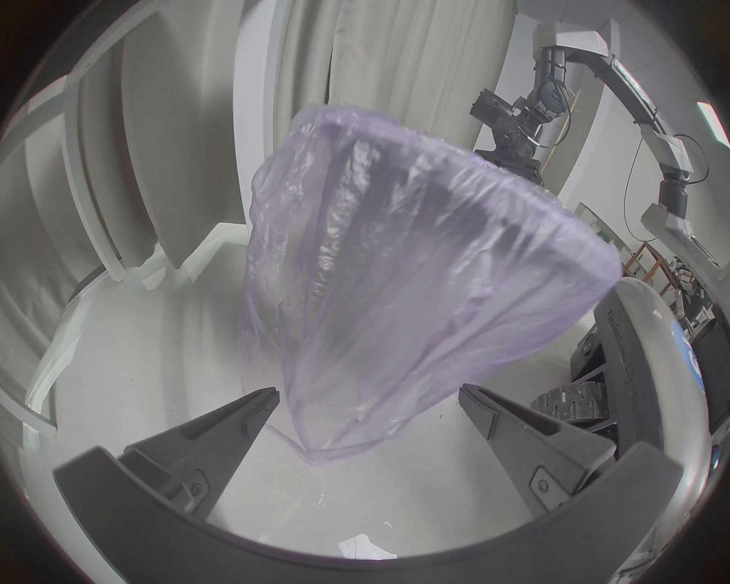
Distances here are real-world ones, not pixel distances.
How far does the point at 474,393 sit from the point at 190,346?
1.021 feet

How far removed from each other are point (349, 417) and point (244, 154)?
0.899ft

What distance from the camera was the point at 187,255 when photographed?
0.275m

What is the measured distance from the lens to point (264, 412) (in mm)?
78

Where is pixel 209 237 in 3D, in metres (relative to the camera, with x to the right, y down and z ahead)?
(-0.321, -0.113, 0.337)

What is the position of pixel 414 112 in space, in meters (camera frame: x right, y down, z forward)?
(0.193, -0.684, 0.575)

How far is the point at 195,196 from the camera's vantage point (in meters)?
0.256

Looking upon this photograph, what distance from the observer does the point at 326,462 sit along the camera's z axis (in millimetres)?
164

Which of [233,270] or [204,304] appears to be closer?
[204,304]

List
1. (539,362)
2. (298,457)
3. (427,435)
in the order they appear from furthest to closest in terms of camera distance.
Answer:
1. (539,362)
2. (427,435)
3. (298,457)

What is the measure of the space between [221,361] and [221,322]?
2.39 inches

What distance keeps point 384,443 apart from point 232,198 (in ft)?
1.571

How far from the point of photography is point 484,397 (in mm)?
71

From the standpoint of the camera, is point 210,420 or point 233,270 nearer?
point 210,420

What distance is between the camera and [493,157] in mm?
225

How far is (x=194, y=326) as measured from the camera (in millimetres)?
224

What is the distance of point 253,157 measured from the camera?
12.7cm

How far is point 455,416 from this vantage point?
224 millimetres

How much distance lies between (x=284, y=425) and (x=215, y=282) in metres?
0.252

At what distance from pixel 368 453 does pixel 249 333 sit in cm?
20.7

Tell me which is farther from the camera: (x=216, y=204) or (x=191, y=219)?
(x=216, y=204)

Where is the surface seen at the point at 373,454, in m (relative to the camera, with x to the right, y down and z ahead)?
(0.011, 0.179, 0.178)

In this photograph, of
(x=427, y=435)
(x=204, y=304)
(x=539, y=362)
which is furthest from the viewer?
(x=539, y=362)
